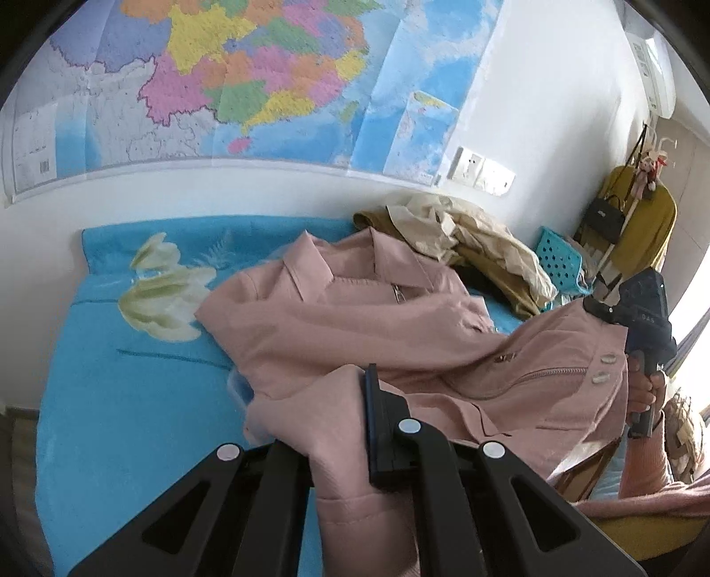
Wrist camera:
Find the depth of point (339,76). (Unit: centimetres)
31.7 cm.
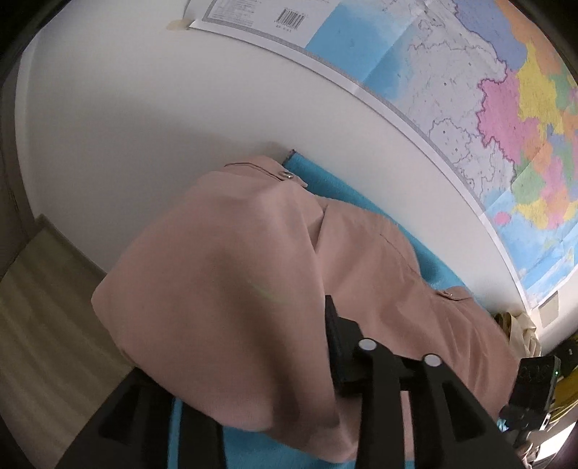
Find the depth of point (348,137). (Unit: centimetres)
20.3 cm.
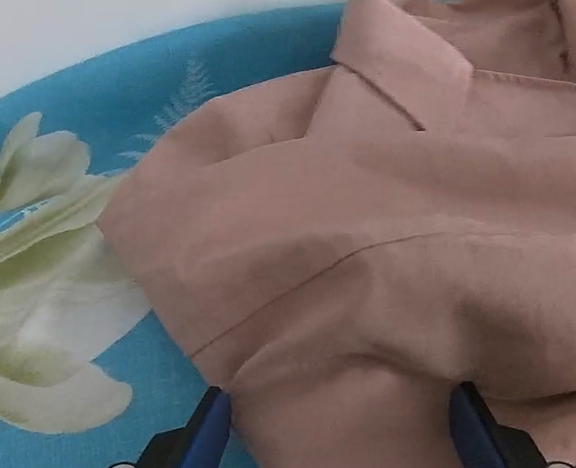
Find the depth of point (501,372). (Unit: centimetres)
9.4 cm.
